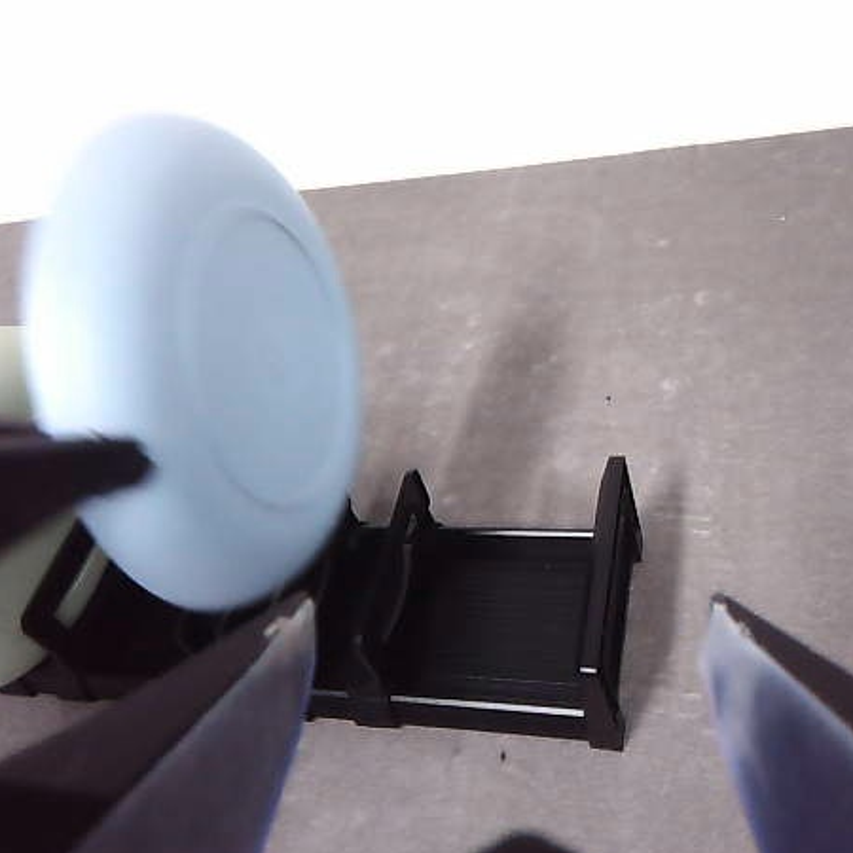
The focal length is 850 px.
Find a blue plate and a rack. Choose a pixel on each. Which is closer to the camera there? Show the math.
Blue plate: at (203, 359), depth ≈ 27.8 cm
Rack: at (499, 654), depth ≈ 44.8 cm
Comparison: 27.8 < 44.8
Closer: blue plate
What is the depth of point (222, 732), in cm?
9.5
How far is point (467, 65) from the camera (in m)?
0.708
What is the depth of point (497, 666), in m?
0.444
